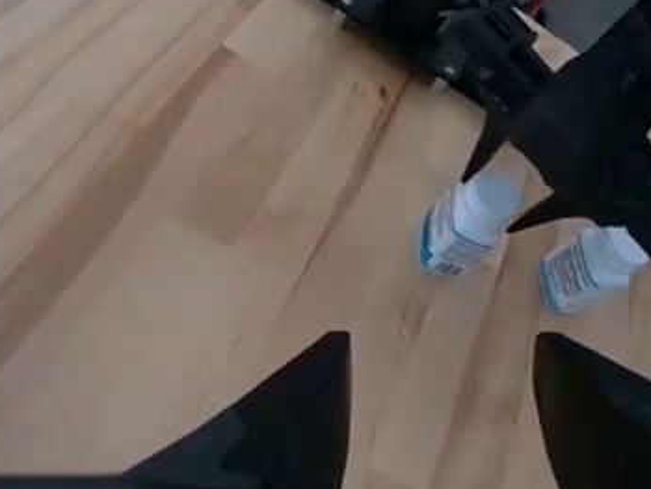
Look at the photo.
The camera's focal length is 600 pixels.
> For a 3 in opening, is the white bottle at (467, 222) narrow enough?
Yes.
> What size is the white bottle at (467, 222) along its longest edge?
Somewhere around 4 in.
> Depth reading at the white bottle at (467, 222)?
The camera is 16 in from the white bottle at (467, 222).
